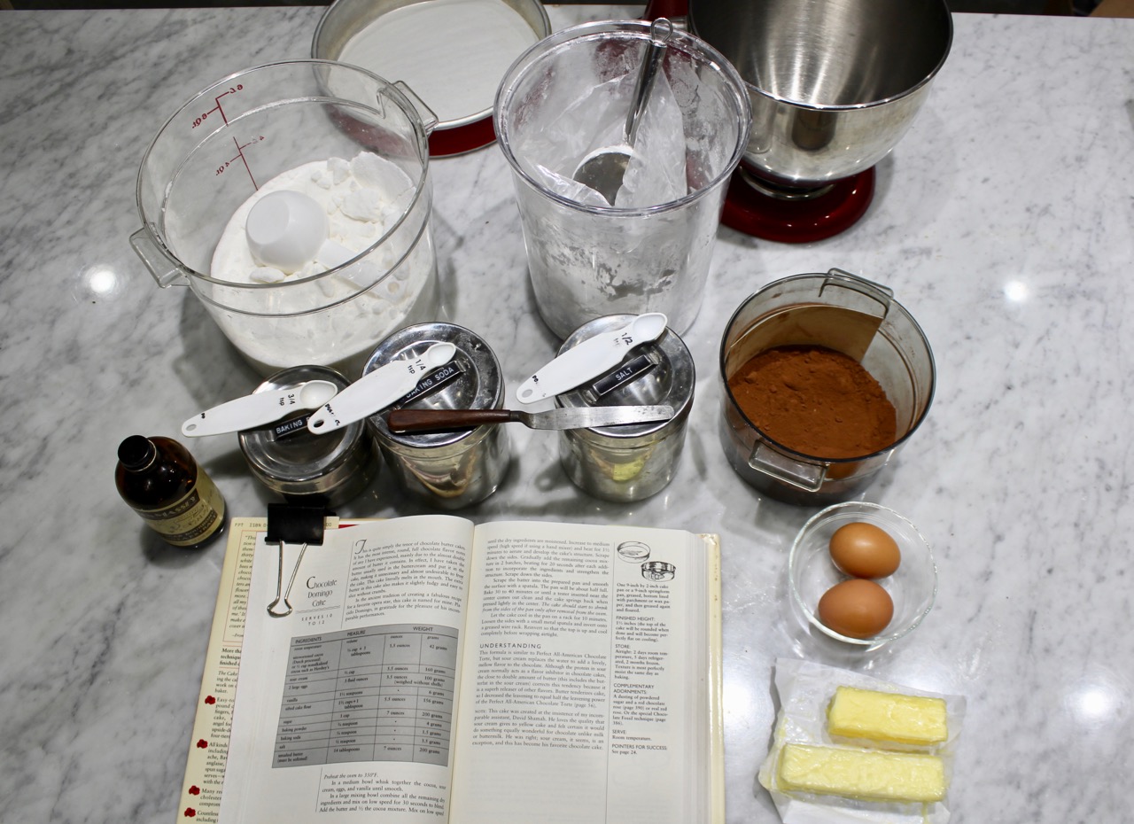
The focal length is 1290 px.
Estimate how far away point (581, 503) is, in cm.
101.5
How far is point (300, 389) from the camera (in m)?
0.941
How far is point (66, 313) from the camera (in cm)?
111.1
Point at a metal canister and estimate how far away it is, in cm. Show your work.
Location: (638, 442)
Opposite edges: (610, 499), (633, 315)
Span in the image = sqrt((633 - 610)**2 + (499 - 315)**2) = 185 px
Physical span ~ 13.3 cm
Depth = focal length * physical span / span in the image = 1290 * 13.3 / 185 = 92.7 cm
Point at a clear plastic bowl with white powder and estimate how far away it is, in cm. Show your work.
Location: (320, 163)
Opposite edges: (211, 86), (384, 336)
Span in the image = sqrt((384 - 211)**2 + (336 - 86)**2) = 304 px
Physical span ~ 24.7 cm
Depth = focal length * physical span / span in the image = 1290 * 24.7 / 304 = 104.8 cm
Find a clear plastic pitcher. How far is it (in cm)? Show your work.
Location: (590, 120)
Opposite edges: (617, 313), (622, 20)
Span in the image = sqrt((622 - 617)**2 + (313 - 20)**2) = 293 px
Physical span ~ 22.5 cm
Depth = focal length * physical span / span in the image = 1290 * 22.5 / 293 = 99.1 cm
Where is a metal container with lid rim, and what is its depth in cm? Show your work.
Location: (445, 388)
Opposite edges: (436, 324), (456, 508)
Span in the image = sqrt((456 - 436)**2 + (508 - 324)**2) = 185 px
Physical span ~ 13.5 cm
Depth = focal length * physical span / span in the image = 1290 * 13.5 / 185 = 94.1 cm
